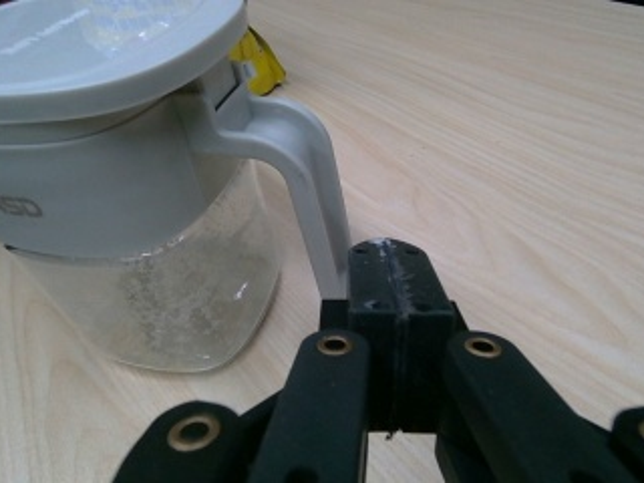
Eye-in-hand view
Operator: distance camera pixel (479, 39)
In metres, please.
Robot: 0.37m
Operator: Which one is more in the foreground, pixel (600, 308) or pixel (133, 53)?
Robot: pixel (133, 53)
Operator: Measure pixel (479, 39) to pixel (600, 308), straight line. In metres, please.
Robot: 0.29m
Operator: depth of pixel (151, 294)
In metres, please.
Robot: 0.13m
Operator: Pixel (119, 329) nearer to the lens than pixel (276, 331)?
Robot: yes
Operator: From the camera, how far is pixel (608, 296)? In metres, please.
Robot: 0.17m
Operator: How far do you reckon pixel (276, 331) is from pixel (608, 296)? In metres, please.
Robot: 0.14m
Operator: How far from pixel (151, 294) is pixel (133, 53)? In metres, please.
Robot: 0.07m
